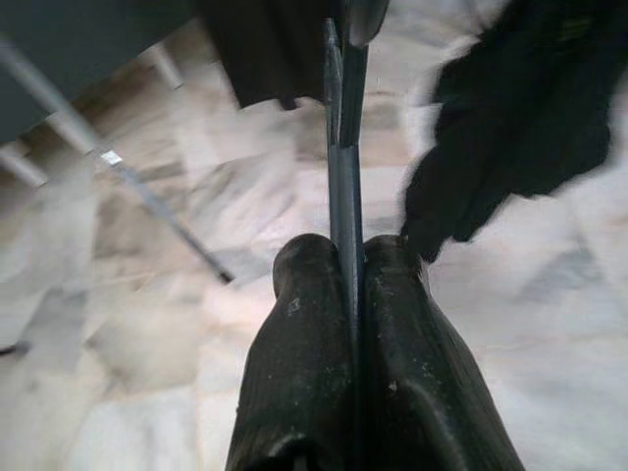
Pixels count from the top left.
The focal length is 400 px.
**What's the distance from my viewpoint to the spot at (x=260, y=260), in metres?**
roughly 1.008 m

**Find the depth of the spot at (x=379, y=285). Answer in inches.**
roughly 2.9 in

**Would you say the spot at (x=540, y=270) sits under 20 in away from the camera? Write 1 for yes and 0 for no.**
0

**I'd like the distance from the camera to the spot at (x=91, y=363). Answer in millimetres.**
roughly 962 mm

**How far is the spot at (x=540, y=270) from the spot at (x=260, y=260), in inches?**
roughly 25.4 in

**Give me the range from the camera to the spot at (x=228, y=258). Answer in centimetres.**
roughly 103.1 cm

